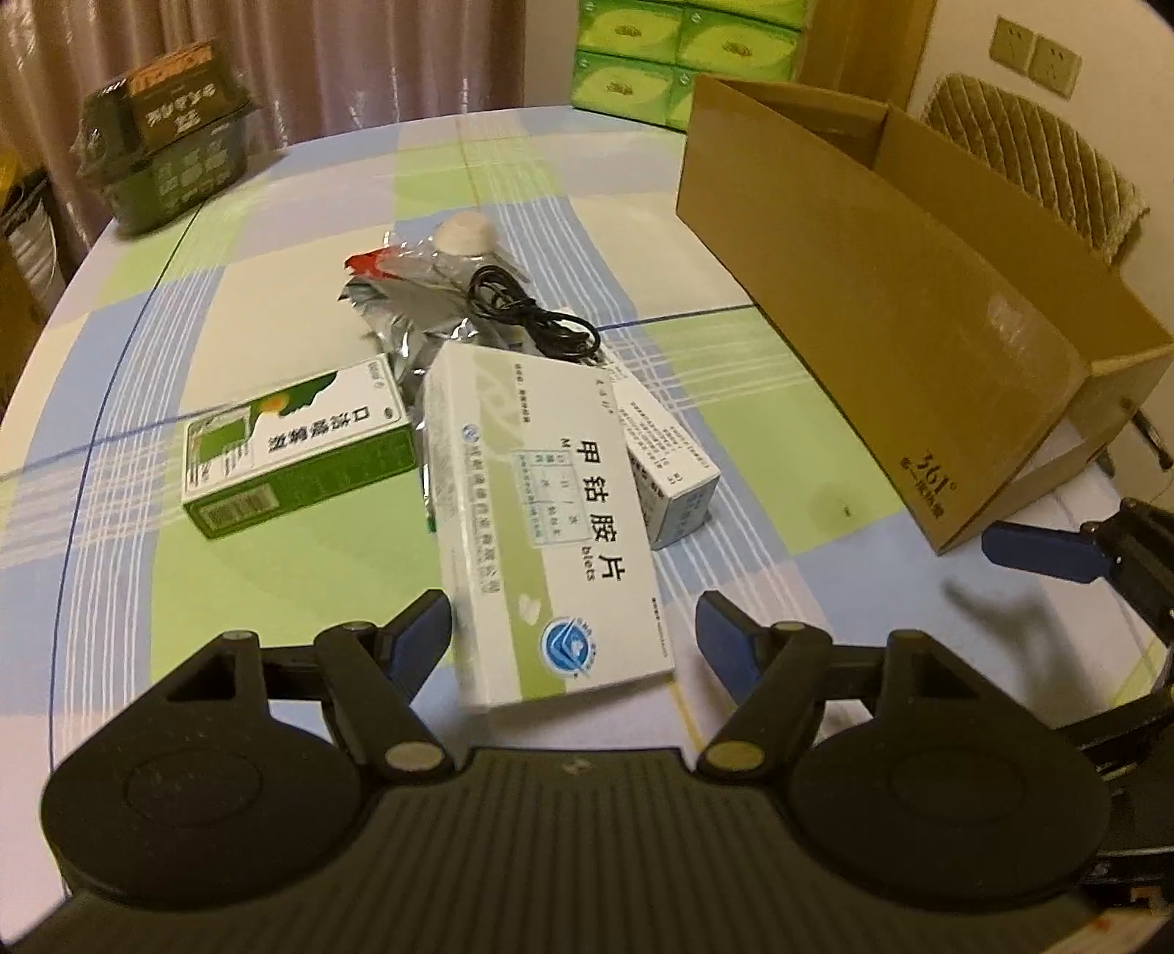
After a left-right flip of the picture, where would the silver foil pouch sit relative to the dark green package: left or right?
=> left
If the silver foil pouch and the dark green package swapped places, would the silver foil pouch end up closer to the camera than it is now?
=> no
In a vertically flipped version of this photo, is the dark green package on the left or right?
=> left
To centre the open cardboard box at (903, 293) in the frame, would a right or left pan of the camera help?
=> right
